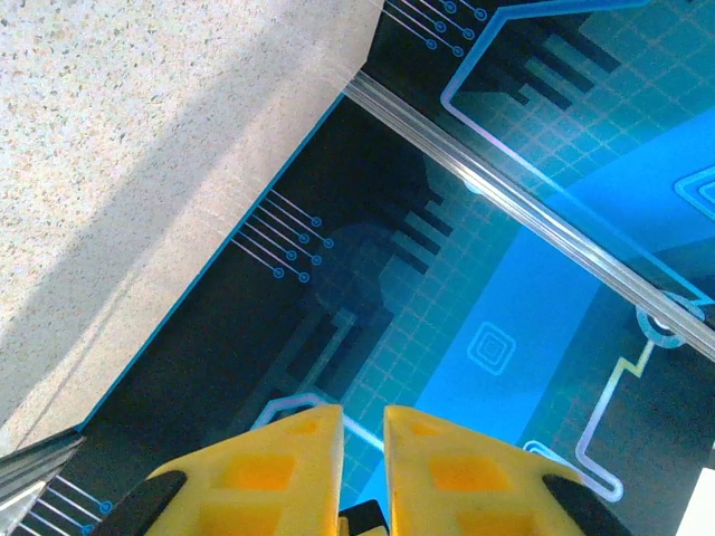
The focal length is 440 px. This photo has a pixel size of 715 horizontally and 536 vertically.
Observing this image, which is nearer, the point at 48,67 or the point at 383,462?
the point at 48,67

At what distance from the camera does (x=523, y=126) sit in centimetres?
68.7

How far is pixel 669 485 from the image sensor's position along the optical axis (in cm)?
79.5

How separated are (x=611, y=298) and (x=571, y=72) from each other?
18.79 inches

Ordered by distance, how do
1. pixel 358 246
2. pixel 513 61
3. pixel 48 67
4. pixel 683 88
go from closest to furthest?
1. pixel 48 67
2. pixel 683 88
3. pixel 513 61
4. pixel 358 246

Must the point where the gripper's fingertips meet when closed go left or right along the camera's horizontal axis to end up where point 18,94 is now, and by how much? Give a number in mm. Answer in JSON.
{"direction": "left", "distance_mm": 149}

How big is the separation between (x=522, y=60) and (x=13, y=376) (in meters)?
0.665

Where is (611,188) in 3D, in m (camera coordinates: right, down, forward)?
(0.406, -0.126, 0.688)

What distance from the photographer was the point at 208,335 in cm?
70.4

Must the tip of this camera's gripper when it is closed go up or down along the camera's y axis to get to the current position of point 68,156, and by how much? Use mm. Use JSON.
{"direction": "up", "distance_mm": 96}

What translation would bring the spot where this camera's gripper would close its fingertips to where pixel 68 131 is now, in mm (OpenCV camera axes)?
(-154, -106, 134)

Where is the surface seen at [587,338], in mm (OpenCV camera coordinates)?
(436, 136, 821)

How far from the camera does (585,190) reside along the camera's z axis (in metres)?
0.722

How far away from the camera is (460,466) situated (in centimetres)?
7.0

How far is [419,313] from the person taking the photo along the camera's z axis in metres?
0.775

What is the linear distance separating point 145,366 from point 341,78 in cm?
54.5

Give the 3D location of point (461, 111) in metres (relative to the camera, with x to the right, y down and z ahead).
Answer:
(0.178, -0.266, 0.736)

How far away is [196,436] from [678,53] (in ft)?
2.649

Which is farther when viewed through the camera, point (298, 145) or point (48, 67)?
point (298, 145)

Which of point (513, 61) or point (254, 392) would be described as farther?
point (254, 392)

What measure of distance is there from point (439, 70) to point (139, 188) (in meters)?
0.527

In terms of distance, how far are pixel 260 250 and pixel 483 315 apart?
41.5cm

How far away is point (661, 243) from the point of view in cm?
72.6

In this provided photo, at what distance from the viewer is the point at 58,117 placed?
0.706ft

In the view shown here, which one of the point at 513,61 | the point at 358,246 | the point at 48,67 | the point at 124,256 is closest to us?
the point at 48,67

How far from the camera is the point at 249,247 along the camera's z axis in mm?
741

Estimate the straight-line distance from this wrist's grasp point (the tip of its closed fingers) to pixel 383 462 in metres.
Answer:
0.693
